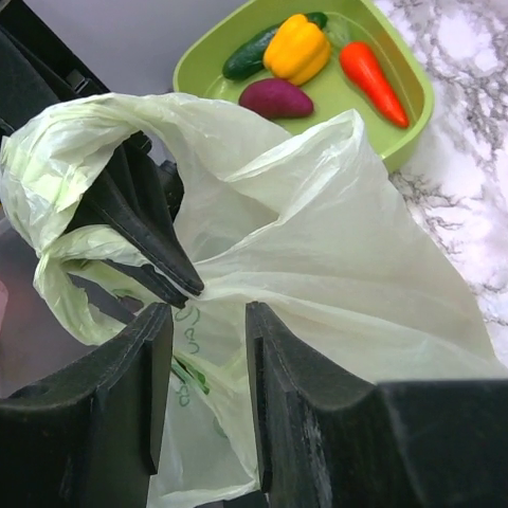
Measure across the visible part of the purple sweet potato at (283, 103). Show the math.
Physical size ≈ 9.9 cm
Edge pixels: (248, 86), (309, 115)
Apparent size = √((309 − 248)² + (115 − 86)²) = 68 px
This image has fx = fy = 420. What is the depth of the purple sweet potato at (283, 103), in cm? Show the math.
Depth = focal length × physical size / apparent size = 420 × 9.9 / 68 = 61.1 cm
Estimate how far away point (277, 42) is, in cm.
57.3
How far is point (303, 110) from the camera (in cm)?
57.6
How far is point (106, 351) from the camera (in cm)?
9.6
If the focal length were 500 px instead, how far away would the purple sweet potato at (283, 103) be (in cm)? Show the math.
Depth = focal length × physical size / apparent size = 500 × 9.9 / 68 = 72.8 cm
